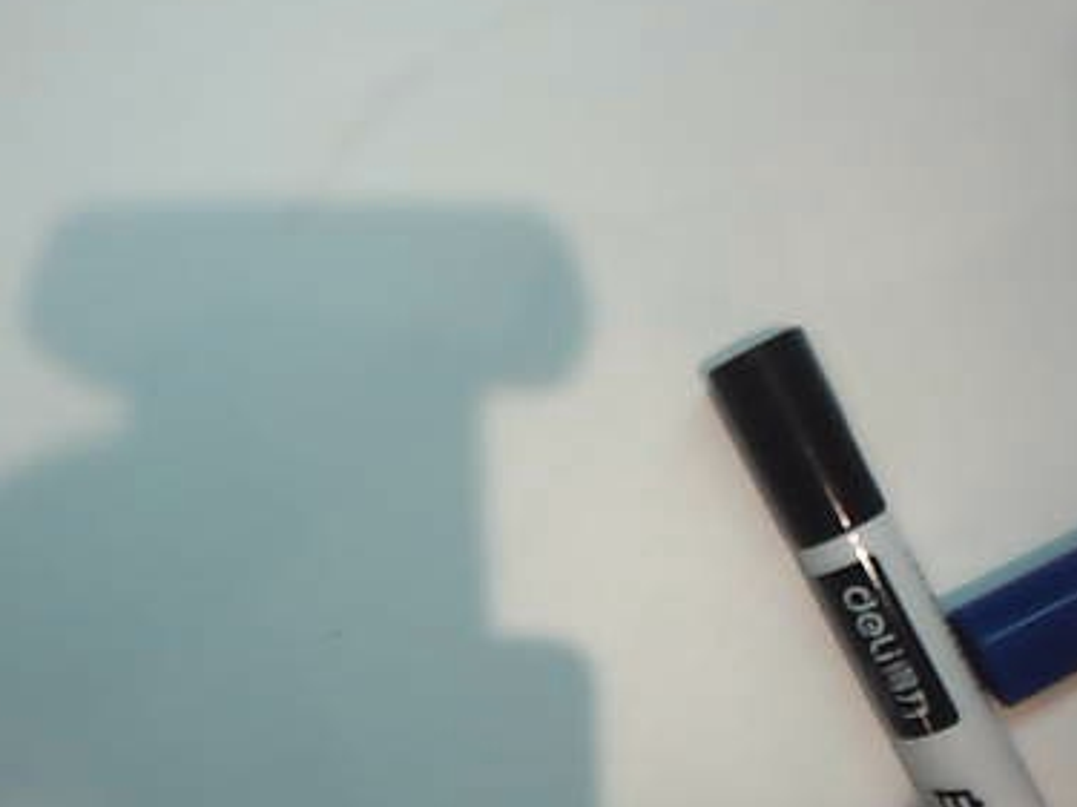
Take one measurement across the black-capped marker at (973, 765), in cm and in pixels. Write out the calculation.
Actual size ≈ 1.5 cm
Edge pixels: (920, 793), (1012, 746)
Size in pixels = sqrt((1012 - 920)^2 + (793 - 746)^2) = 103 px
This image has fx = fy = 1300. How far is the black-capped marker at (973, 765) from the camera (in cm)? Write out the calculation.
Distance from the camera = focal length * actual size / size in pixels = 1300 * 1.5 / 103 = 18.9 cm
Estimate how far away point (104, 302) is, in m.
0.212
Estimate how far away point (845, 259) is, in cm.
20.6
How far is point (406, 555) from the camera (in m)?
0.212
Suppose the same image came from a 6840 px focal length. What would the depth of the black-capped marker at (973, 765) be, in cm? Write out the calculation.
Distance from the camera = focal length * actual size / size in pixels = 6840 * 1.5 / 103 = 99.6 cm
